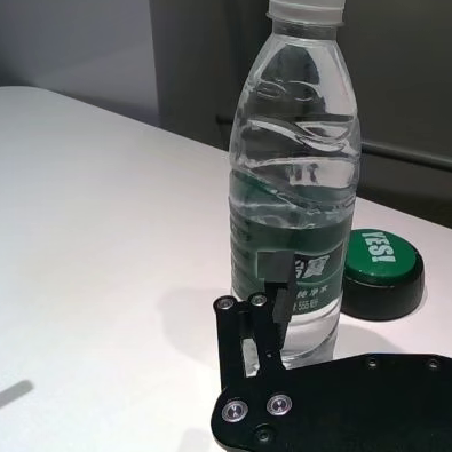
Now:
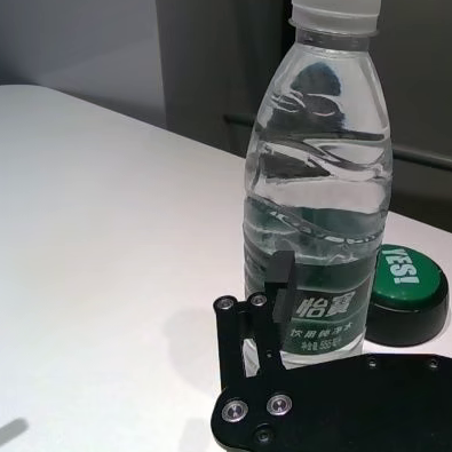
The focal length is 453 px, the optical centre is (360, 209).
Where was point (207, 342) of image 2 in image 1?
[199, 319]
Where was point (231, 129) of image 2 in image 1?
[224, 130]
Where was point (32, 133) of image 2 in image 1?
[30, 131]
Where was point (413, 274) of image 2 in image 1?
[390, 253]
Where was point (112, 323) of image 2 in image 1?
[110, 302]
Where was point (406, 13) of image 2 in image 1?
[393, 15]
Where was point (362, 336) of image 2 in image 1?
[337, 303]
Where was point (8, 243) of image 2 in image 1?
[10, 231]
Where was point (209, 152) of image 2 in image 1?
[202, 149]
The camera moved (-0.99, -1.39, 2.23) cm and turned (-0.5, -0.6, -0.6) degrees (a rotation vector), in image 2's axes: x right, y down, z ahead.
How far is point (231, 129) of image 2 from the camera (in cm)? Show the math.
Match in image 1: (224, 130)
Lens distortion: small
Corrected for the turn = (224, 130) rotated by (0.5, 0.6, 0.6) degrees = (230, 125)
Disparity in y = 125 − 129 = -4 px, too small to triangulate
Depth by eye ≈ 76.2 cm
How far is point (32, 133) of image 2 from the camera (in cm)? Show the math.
Match in image 1: (30, 131)
Lens distortion: too large to triangulate
Depth by eye ≈ 49.9 cm
